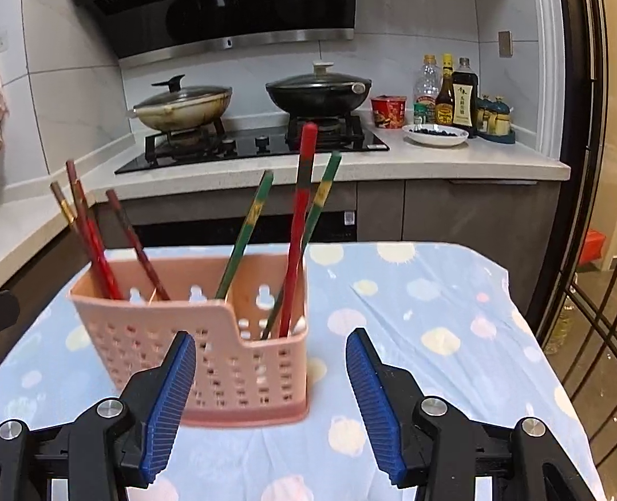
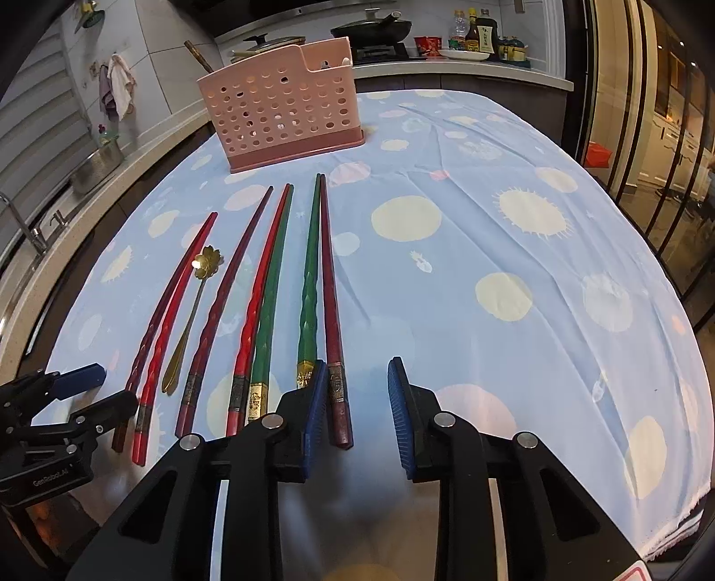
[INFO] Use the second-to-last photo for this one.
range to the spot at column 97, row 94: 99.5 cm
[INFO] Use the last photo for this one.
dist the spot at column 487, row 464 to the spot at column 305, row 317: 11.6 cm
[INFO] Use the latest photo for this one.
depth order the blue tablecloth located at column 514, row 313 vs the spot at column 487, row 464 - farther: The blue tablecloth located at column 514, row 313
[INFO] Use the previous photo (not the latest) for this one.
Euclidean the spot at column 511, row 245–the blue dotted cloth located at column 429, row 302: 66.0 cm
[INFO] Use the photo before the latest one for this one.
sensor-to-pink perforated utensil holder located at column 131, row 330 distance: 23.7 cm
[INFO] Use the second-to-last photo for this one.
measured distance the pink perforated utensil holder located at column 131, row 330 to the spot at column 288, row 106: 88.8 cm
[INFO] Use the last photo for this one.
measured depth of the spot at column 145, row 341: 16.0 cm
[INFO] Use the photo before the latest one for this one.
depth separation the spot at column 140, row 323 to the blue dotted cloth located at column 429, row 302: 21.1 cm
